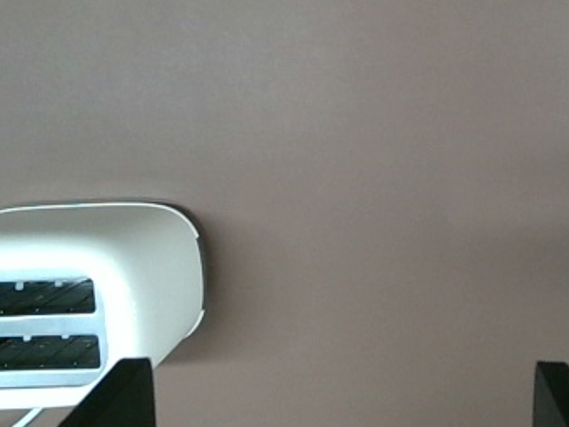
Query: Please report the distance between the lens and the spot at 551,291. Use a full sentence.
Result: The distance from the camera to the spot at 551,291 is 590 mm.
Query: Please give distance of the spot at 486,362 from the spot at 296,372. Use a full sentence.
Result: The real-world distance between the spot at 486,362 and the spot at 296,372 is approximately 183 mm.
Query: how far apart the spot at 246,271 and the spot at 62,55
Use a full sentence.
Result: The 3D distance between the spot at 246,271 and the spot at 62,55 comes to 267 mm.
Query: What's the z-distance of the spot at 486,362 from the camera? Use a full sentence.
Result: Relative to the camera, the spot at 486,362 sits at a depth of 611 mm.
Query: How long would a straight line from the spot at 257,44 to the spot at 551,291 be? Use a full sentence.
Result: The vector from the spot at 257,44 to the spot at 551,291 has a length of 361 mm.
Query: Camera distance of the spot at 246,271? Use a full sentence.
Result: From the viewpoint of this photo, the spot at 246,271 is 637 mm away.
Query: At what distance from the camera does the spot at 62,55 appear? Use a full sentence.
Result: The estimated depth of the spot at 62,55 from the camera is 635 mm.
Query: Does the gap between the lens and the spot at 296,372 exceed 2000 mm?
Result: No
